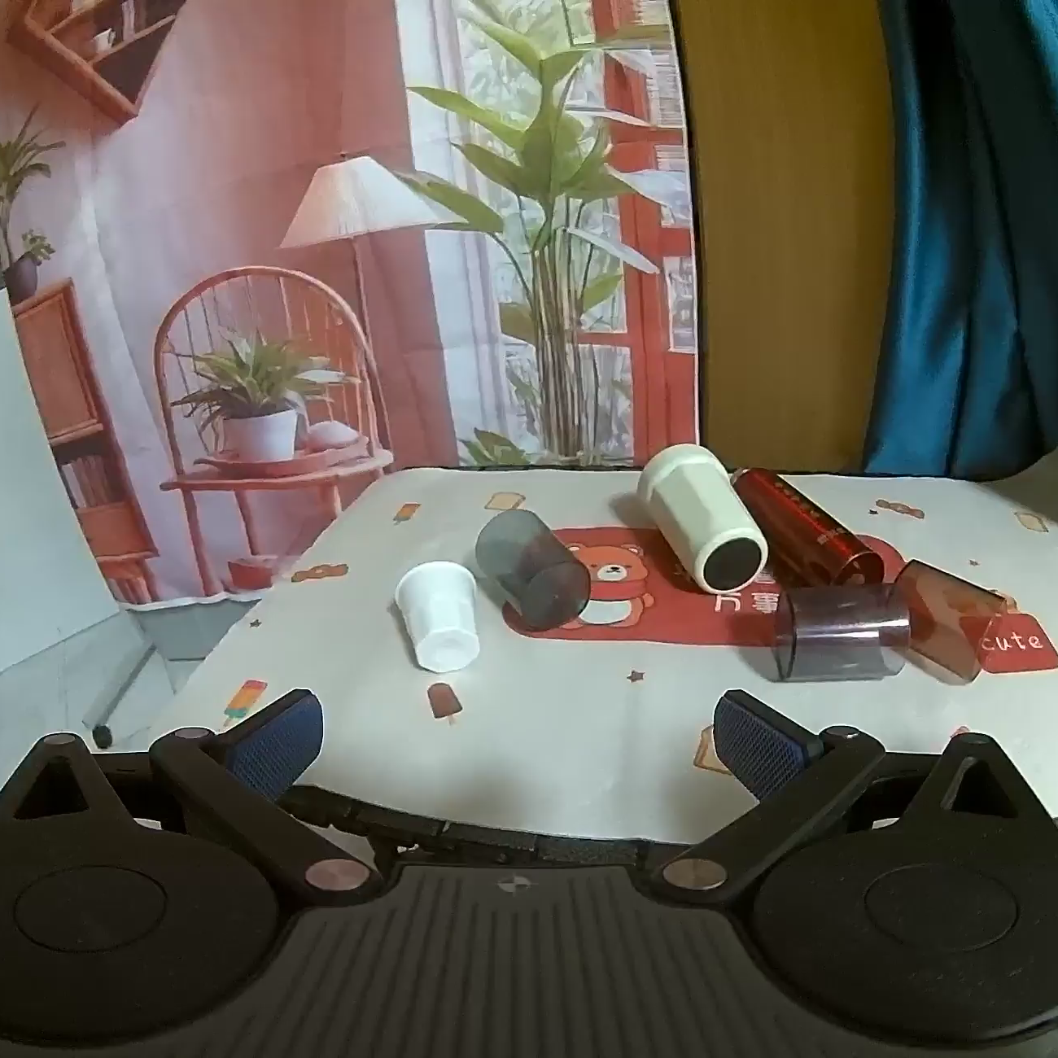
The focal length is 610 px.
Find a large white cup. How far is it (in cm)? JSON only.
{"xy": [686, 490], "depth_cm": 52.1}
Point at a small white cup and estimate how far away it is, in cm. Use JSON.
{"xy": [437, 592], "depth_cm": 45.6}
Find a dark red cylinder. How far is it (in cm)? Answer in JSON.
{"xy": [812, 545], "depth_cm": 47.2}
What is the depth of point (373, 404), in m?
0.94
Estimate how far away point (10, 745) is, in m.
1.05
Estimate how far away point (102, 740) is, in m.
1.07
